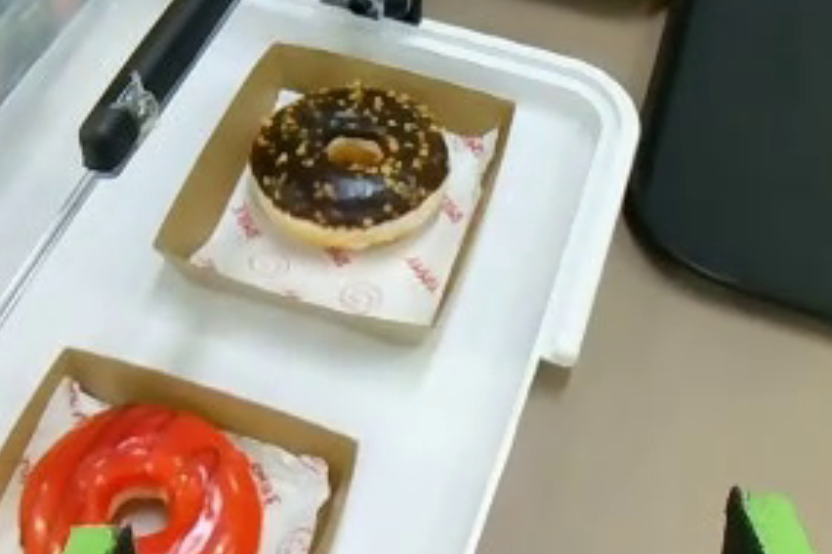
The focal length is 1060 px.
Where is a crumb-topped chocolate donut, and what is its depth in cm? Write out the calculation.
Pixel: (347, 168)
Opposite edges: (250, 167), (446, 167)
Apparent size = 446 - 250 = 196 px
Real size ~ 9.2 cm
Distance = focal length * real size / apparent size = 1060 * 9.2 / 196 = 49.8 cm
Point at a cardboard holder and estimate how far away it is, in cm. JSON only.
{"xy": [288, 68], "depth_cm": 54.4}
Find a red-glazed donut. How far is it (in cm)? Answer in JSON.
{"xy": [127, 455], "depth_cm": 38.9}
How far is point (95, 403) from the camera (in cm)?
42.4
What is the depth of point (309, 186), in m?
0.48
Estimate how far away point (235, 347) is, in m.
0.46
